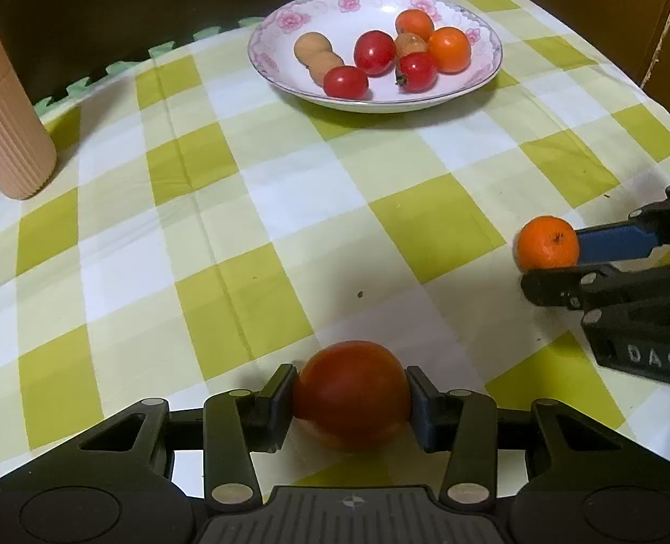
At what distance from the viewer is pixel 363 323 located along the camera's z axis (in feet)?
0.603

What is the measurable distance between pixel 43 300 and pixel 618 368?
0.925 feet

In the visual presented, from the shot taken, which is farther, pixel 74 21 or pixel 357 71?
pixel 74 21

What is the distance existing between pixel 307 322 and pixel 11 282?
0.666 ft

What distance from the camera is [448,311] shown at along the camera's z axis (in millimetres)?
185

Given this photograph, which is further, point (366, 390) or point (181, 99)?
point (181, 99)

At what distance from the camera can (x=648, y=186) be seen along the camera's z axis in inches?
8.49

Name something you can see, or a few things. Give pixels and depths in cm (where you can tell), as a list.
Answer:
- large red tomato [350,397]: 12.1 cm
- flowered white plate [461,87]
- small orange [546,241]: 17.0 cm

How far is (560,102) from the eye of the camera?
0.258 m

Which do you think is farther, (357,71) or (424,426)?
(357,71)

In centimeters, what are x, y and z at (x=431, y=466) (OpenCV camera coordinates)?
(4.0, 8.1, 14.9)

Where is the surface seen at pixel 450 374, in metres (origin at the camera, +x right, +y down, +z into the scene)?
(0.051, 0.046, 0.170)

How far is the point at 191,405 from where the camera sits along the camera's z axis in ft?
0.542

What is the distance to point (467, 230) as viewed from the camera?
207 millimetres

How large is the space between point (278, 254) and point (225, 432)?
0.129m

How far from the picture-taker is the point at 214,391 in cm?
16.9

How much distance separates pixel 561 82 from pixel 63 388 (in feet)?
1.346

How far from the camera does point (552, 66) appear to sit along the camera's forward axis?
0.281 metres
